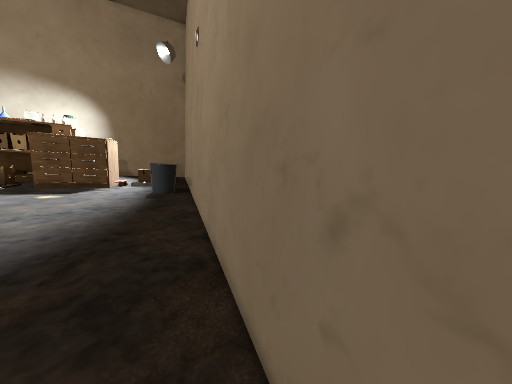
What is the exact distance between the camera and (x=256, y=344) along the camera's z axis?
35.1 cm

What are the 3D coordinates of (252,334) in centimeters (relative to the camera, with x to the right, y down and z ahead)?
(-0.7, 27.7, 36.9)

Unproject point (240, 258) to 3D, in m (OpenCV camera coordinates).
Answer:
(-0.036, 0.153, 0.439)

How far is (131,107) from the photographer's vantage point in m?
2.900

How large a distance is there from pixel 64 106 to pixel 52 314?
3437mm

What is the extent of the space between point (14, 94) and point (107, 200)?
8.516 ft

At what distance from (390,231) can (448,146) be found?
6.0 centimetres

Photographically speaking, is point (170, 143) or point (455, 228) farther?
point (170, 143)

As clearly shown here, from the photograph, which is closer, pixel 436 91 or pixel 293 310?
pixel 436 91

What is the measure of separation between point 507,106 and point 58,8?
4.231 metres

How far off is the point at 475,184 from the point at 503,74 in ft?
0.164

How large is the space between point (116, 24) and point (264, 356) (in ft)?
13.289

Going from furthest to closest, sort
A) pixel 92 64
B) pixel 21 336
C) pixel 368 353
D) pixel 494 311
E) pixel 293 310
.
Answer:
1. pixel 92 64
2. pixel 21 336
3. pixel 293 310
4. pixel 368 353
5. pixel 494 311

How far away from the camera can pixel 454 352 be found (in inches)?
3.97

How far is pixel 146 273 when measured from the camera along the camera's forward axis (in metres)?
0.561

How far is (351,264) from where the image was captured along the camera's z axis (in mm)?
160

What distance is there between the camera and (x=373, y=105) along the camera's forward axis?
14.2cm

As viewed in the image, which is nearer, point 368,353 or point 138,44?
point 368,353

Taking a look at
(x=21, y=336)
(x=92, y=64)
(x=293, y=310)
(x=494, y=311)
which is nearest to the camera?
(x=494, y=311)

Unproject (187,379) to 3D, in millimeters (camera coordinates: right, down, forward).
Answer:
(-108, 296, 300)

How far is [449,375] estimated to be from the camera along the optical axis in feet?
0.337

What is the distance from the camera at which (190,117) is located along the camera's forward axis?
200.6 centimetres

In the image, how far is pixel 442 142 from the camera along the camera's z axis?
0.105m
